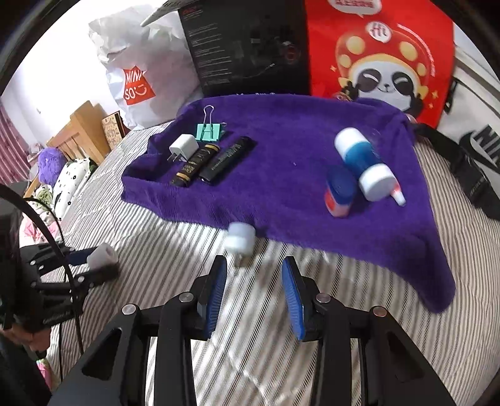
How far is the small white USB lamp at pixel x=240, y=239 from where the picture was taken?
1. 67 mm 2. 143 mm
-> 2
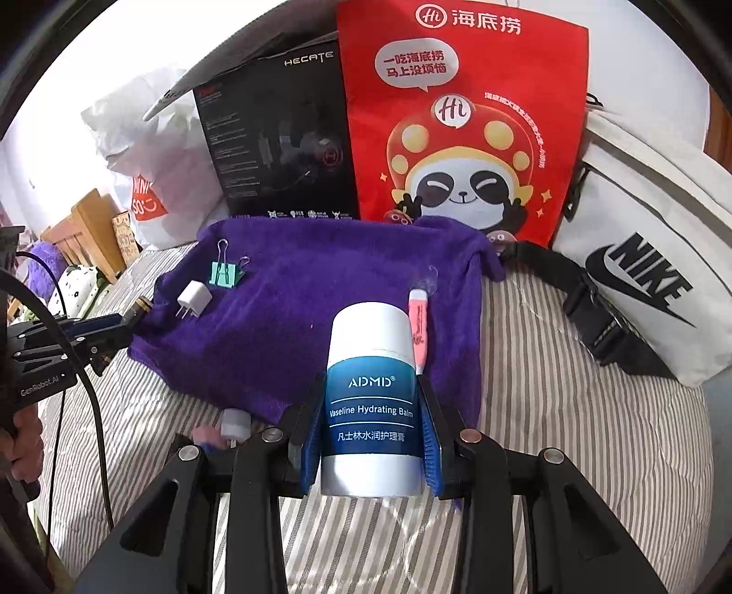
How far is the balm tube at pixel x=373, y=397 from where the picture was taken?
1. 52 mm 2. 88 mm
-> 2
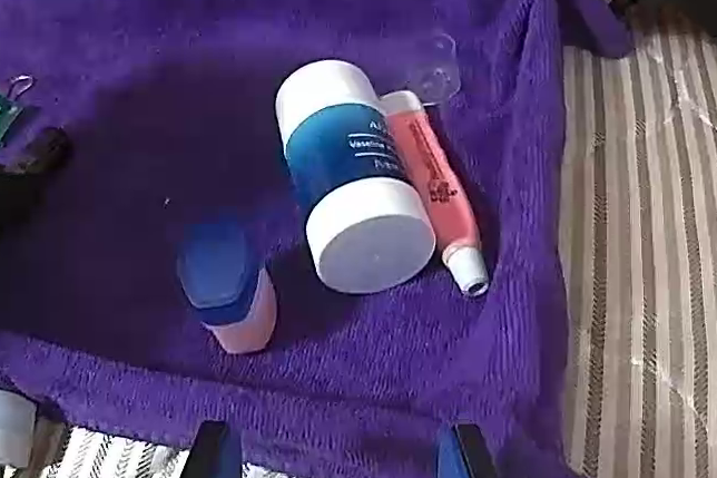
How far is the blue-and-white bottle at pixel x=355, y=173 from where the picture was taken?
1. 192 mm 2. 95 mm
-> 1
